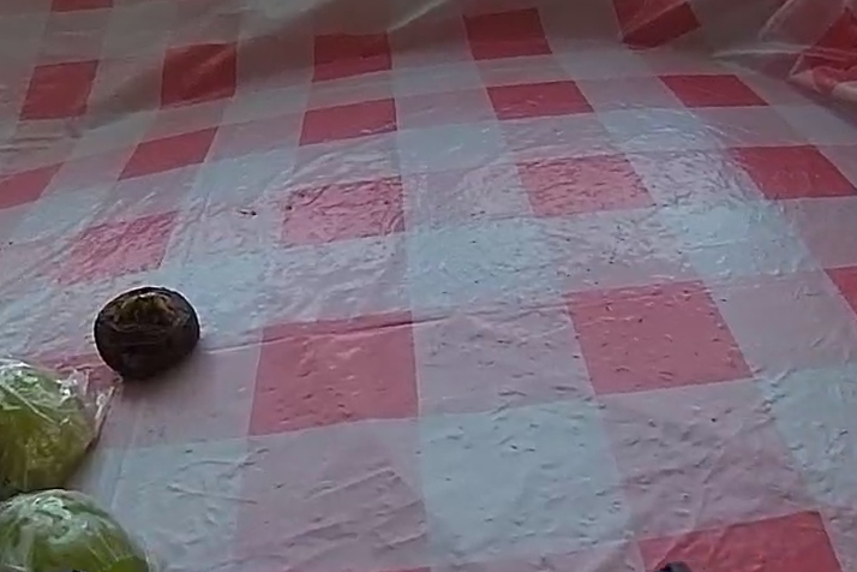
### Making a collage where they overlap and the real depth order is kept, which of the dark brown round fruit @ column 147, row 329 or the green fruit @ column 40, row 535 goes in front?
the green fruit

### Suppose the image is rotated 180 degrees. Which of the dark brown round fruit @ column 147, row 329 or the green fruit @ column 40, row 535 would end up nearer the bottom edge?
the dark brown round fruit

